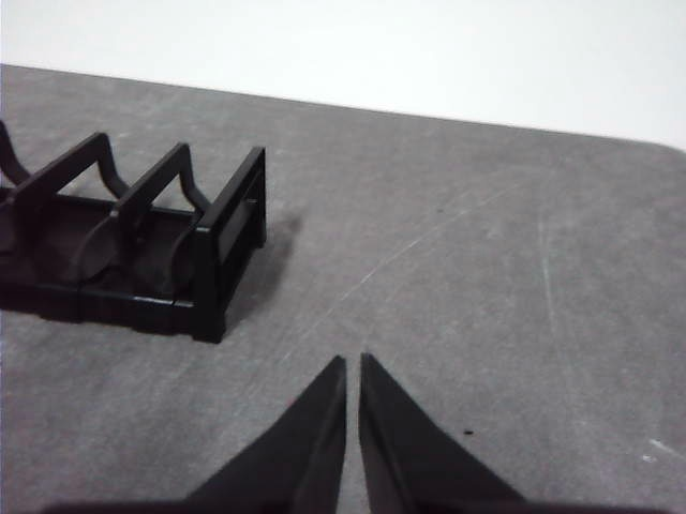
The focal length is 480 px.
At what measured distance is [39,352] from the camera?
268 mm

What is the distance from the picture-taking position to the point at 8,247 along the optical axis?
32.0 cm

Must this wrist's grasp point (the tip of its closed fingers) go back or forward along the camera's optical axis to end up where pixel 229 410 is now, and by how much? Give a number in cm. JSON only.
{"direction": "forward", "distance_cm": 12.6}

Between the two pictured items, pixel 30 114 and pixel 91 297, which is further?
pixel 30 114

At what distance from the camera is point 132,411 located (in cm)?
24.3

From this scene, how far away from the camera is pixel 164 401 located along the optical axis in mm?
250

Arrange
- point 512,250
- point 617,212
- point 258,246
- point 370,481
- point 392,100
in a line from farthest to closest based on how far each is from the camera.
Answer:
point 392,100 > point 617,212 > point 512,250 > point 258,246 > point 370,481

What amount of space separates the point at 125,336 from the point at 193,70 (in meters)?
0.522

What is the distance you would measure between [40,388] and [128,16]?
58.8 centimetres

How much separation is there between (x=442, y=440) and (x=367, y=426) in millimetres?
25

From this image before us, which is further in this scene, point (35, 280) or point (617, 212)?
point (617, 212)

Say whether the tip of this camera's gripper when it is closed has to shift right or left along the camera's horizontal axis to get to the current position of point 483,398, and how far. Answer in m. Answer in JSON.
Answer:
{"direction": "right", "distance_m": 0.074}

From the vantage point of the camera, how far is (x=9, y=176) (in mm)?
349

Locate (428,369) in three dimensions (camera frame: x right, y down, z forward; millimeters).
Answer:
(46, 68, 288)

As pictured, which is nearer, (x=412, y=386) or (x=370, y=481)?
(x=370, y=481)

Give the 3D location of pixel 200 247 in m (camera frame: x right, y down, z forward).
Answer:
(-0.079, -0.004, 0.254)

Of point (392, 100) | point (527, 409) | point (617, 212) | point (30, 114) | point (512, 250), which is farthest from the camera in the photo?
point (392, 100)

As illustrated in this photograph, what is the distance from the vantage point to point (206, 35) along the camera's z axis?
667 millimetres

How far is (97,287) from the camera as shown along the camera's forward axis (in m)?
0.289

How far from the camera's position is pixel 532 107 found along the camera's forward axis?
27.13 inches

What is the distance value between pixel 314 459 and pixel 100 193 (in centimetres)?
41.2

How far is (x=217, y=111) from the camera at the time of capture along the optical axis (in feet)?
2.043

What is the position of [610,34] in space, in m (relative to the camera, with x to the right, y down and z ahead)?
(0.337, -0.288, 0.631)

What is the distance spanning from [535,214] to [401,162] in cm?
15.9

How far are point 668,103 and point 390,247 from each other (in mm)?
532

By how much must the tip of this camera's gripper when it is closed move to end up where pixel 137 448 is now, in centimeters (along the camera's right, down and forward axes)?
(-10.1, 6.1, 10.4)

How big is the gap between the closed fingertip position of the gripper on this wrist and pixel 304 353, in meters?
0.169
